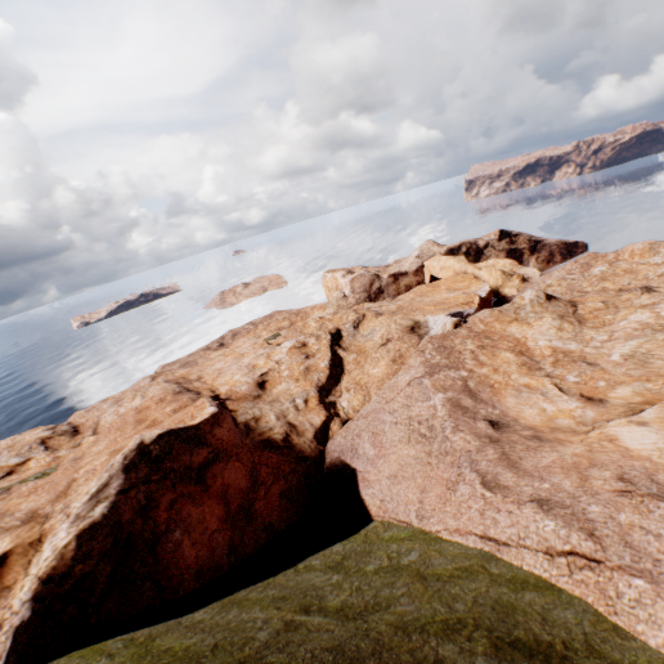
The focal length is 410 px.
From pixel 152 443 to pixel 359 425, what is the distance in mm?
15927

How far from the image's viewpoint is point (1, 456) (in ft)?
121

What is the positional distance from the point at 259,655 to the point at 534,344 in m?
29.5

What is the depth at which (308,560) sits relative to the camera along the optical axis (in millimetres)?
18812

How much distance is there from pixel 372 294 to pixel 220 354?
29.7 metres

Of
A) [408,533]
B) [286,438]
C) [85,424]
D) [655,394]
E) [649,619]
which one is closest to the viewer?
[649,619]

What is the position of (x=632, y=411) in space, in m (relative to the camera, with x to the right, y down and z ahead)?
(16.80, 4.45, 21.94)

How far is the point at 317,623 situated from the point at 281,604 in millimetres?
1936

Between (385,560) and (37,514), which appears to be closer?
(385,560)

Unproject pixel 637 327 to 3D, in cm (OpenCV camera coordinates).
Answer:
(2318, -30, 2972)

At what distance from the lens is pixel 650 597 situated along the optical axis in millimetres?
12421

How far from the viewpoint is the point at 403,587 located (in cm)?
1504

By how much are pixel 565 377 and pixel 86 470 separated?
3003 centimetres

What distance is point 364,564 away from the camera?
17.6 m

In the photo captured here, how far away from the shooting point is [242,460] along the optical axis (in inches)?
956

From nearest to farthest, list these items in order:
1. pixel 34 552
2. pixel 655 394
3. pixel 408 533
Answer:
pixel 34 552 → pixel 408 533 → pixel 655 394

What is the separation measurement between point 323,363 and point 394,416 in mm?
13798

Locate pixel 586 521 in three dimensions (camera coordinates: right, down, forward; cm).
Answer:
(998, 746, 1552)

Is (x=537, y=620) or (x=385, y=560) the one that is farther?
(x=385, y=560)

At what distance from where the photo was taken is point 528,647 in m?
11.8

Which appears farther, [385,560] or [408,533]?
[408,533]

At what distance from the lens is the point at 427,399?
27.5 m

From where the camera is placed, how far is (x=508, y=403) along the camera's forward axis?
25.5 metres
